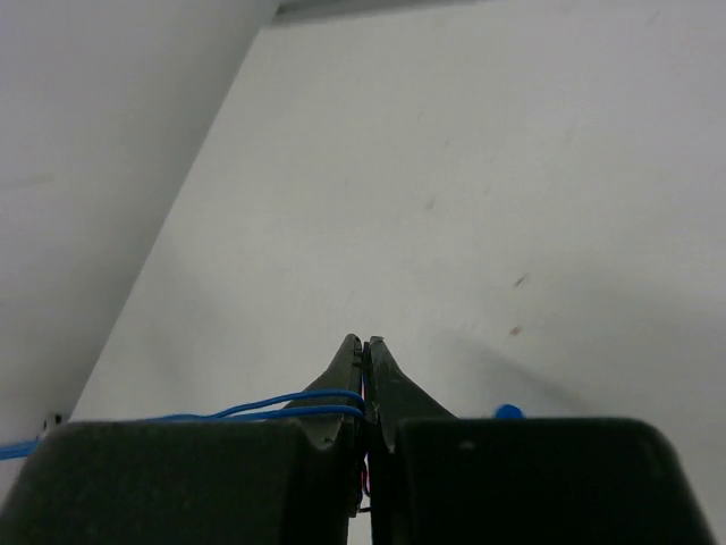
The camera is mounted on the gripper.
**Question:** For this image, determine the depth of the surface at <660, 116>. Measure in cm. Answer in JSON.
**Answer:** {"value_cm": 21.4}

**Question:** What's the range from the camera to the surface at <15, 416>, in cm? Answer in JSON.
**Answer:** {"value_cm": 71.9}

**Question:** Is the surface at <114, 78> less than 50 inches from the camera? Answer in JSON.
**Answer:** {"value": true}

